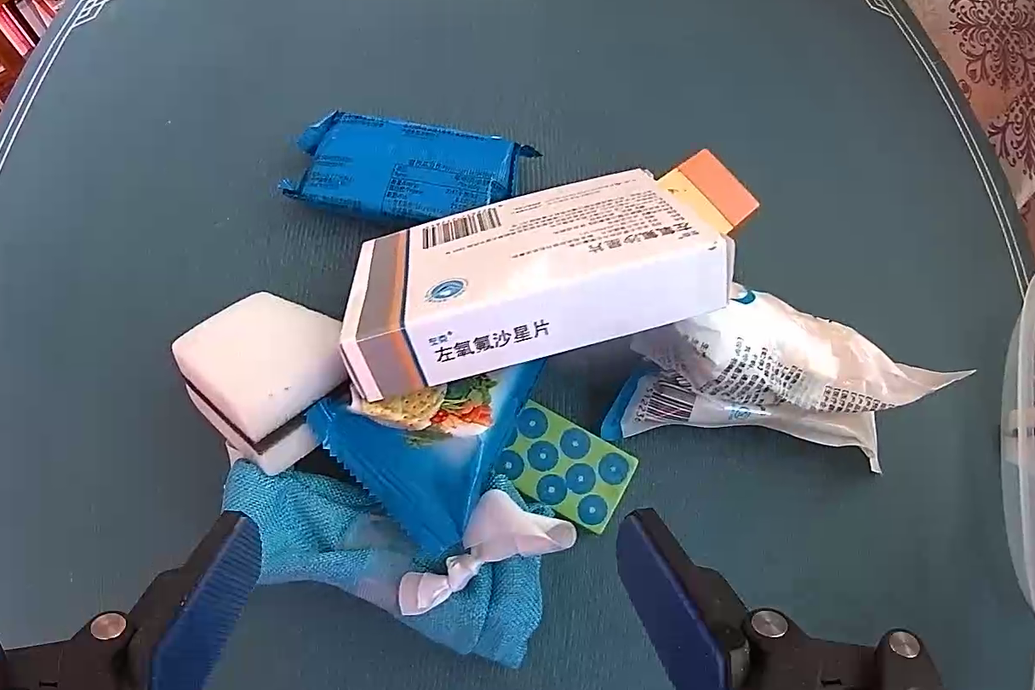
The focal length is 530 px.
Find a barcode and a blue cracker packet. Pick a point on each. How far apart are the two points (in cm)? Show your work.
Barcode: at (488, 218), depth ≈ 15.3 cm
Blue cracker packet: at (374, 168), depth ≈ 19.0 cm
Difference in the image plane ≈ 5.1 cm
Depth difference = 19.0 − 15.3 = 3.7 cm
Distance = √(difference in the image plane² + depth difference²) = √(5.1² + 3.7²) = 6.3 cm
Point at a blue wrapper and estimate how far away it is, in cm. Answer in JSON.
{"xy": [426, 475], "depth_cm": 13.9}
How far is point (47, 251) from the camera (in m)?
0.227
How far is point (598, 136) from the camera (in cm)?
21.3
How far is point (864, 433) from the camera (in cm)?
15.2
